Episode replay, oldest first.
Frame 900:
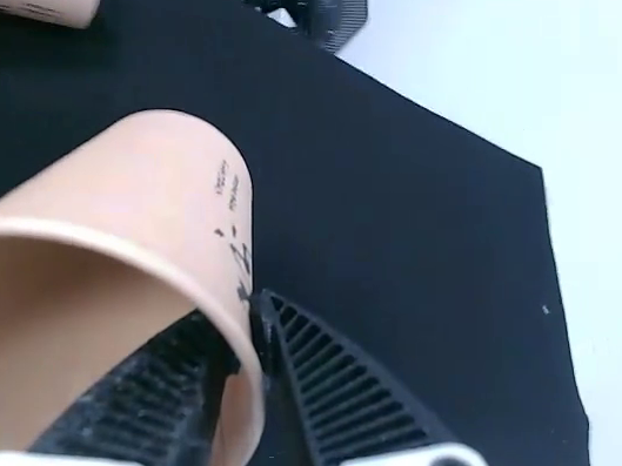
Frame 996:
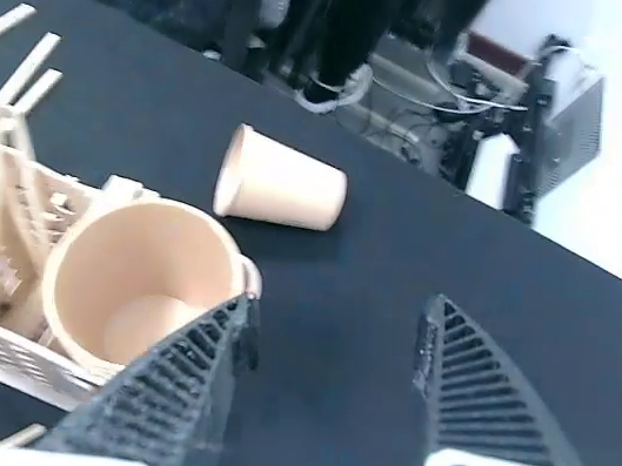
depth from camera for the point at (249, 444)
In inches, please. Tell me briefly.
It's roughly 14.5 inches from the lens.
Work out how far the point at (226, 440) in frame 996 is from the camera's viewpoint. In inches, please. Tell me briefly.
Roughly 14.3 inches.
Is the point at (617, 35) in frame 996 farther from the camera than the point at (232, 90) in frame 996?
yes
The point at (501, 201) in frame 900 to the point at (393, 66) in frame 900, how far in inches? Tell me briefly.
Roughly 18.0 inches in a straight line.
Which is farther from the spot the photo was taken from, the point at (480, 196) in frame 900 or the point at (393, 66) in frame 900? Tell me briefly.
The point at (393, 66) in frame 900, it's more distant.
